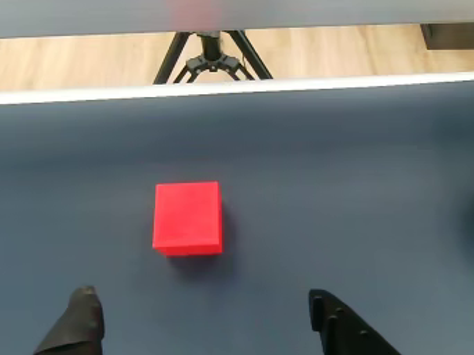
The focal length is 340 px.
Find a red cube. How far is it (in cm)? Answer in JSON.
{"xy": [189, 205], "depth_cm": 16.3}
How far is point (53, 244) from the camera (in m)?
0.186
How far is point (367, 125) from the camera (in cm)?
21.2
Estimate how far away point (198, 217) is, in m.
0.162
